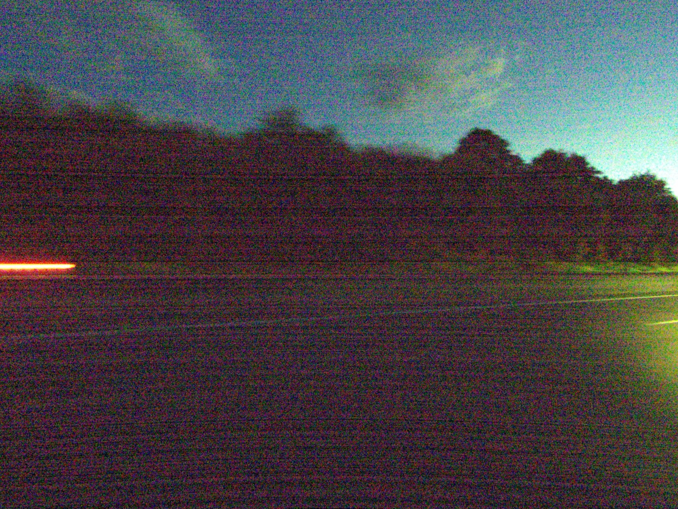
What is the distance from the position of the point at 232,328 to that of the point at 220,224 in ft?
91.3

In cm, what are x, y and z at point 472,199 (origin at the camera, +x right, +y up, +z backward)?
(1396, 549, -4385)

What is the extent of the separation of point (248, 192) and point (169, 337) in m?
27.4

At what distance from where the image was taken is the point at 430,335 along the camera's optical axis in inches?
310

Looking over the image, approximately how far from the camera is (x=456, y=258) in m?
45.1

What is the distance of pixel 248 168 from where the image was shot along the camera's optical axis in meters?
31.1

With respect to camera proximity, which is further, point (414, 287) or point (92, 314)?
point (414, 287)

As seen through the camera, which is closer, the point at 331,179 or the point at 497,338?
the point at 497,338

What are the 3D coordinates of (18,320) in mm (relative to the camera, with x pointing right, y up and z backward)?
(-5917, -1168, -7641)

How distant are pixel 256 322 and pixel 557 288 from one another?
1292 centimetres

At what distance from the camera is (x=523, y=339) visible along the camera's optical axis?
7726 mm

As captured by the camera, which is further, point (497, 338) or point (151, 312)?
point (151, 312)

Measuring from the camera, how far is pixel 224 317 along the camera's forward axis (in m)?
9.46

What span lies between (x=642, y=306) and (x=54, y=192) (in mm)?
35989

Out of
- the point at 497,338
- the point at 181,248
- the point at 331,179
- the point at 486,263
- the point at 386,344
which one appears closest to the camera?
the point at 386,344

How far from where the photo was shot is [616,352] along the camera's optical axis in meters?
6.84

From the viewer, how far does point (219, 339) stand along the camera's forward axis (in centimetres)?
713

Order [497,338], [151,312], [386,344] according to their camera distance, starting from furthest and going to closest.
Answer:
[151,312]
[497,338]
[386,344]

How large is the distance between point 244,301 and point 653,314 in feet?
37.5

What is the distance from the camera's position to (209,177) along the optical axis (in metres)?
29.2

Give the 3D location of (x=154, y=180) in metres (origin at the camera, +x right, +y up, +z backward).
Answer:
(-12.29, 4.71, -27.72)

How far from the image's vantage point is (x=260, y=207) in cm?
3542

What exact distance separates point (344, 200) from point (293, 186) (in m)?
4.69
